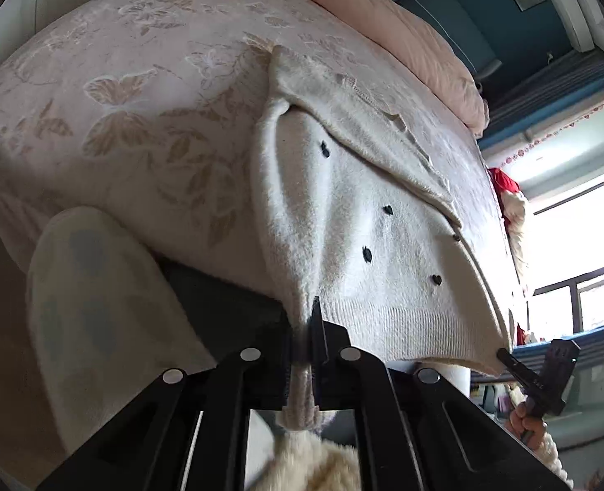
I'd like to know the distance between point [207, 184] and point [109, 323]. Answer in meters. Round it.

0.16

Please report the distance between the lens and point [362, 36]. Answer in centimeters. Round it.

74

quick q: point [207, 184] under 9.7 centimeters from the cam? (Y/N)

N

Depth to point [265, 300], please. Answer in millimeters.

248

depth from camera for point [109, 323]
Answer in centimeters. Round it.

15

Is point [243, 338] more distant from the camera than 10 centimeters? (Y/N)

Y

